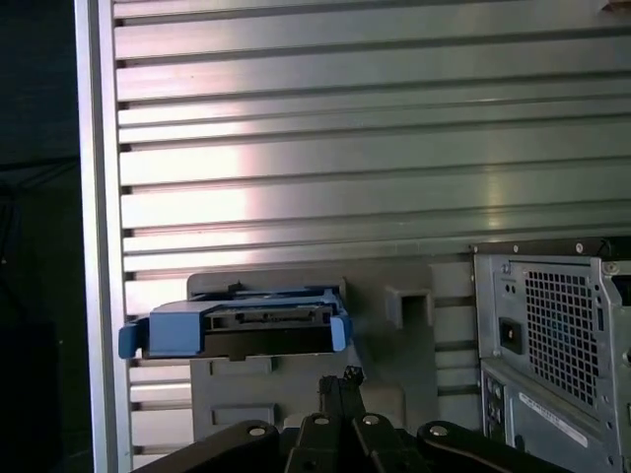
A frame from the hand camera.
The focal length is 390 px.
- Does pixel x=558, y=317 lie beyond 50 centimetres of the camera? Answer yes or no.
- no
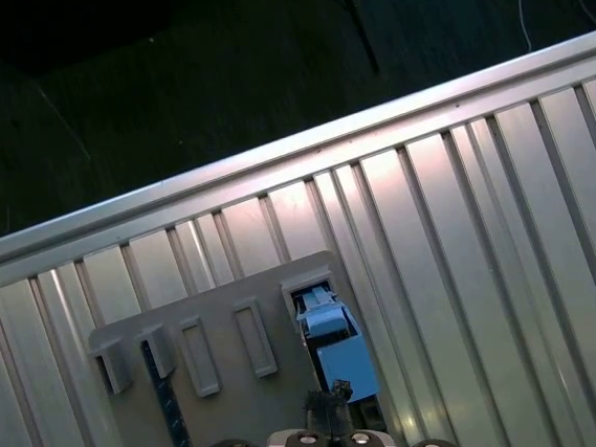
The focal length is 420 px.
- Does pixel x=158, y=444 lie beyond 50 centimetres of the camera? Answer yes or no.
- no
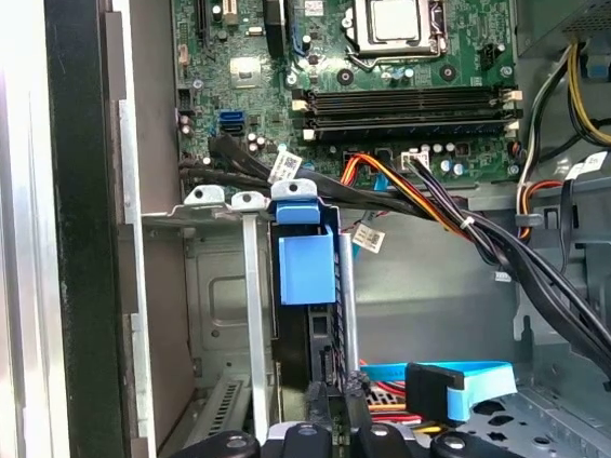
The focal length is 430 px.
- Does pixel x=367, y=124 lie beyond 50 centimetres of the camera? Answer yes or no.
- no
